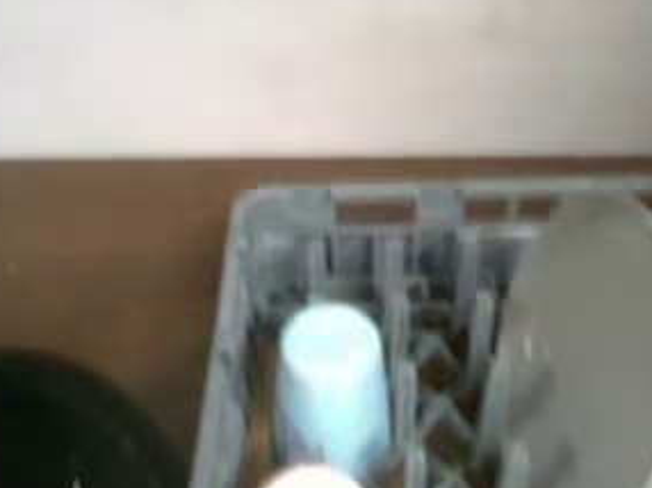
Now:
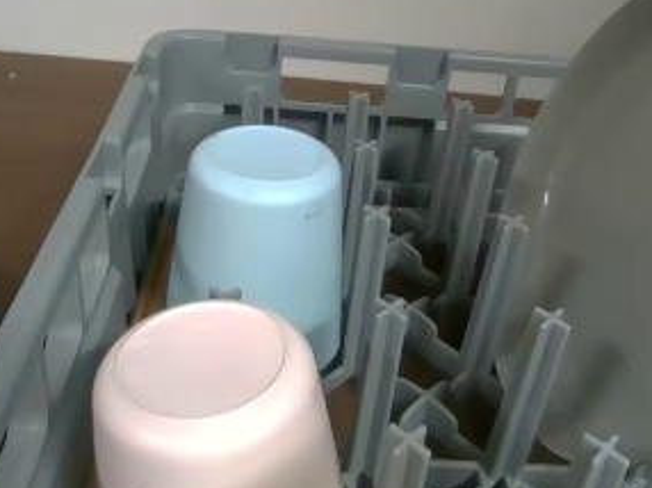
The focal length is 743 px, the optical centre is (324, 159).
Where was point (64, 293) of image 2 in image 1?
[216, 456]
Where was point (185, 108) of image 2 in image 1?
[266, 242]
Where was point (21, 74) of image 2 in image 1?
[127, 178]
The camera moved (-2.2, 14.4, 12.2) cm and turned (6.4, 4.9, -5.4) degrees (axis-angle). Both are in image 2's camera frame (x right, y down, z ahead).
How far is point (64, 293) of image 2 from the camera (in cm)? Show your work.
Same point in image 1: (216, 456)
Lens distortion: small
Without the rotation = (216, 456) rotated by (-6.4, -4.9, 5.4) degrees = (109, 548)
Parallax in y = 548 - 293 = 255 px
Pixels from centre = 548 - 159 = 389 px
Depth = (focal length × move down - pixels from centre × move ahead) / parallax = (743 × 14.4 - 389 × 12.2) / 255 = (10699.2 - 4745.8) / 255 = 5953.4 / 255 = 23.3 cm
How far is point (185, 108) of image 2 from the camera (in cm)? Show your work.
Same point in image 1: (266, 242)
Lens distortion: small
Without the rotation = (266, 242) rotated by (-6.4, -4.9, 5.4) degrees = (188, 320)
Parallax in y = 320 - 108 = 212 px
Pixels from centre = 320 - 159 = 161 px
Depth = (focal length × move down - pixels from centre × move ahead) / parallax = (743 × 14.4 - 161 × 12.2) / 212 = (10699.2 - 1964.2) / 212 = 8735 / 212 = 41.2 cm
